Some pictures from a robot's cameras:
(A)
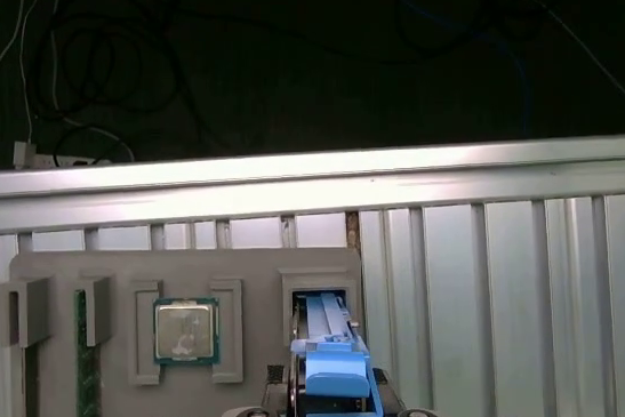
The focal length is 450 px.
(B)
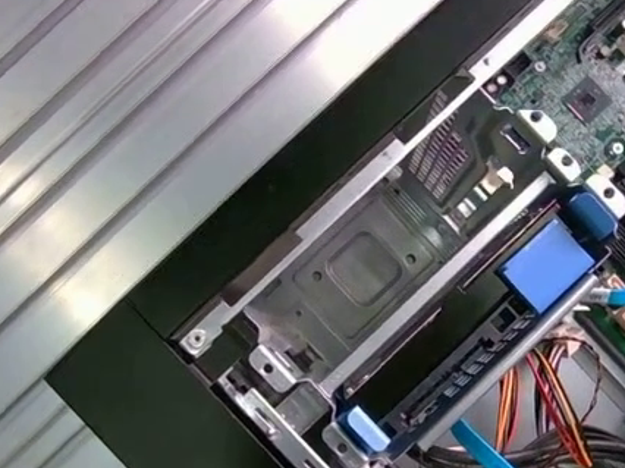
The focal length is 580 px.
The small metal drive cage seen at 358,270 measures 0.086 m across.
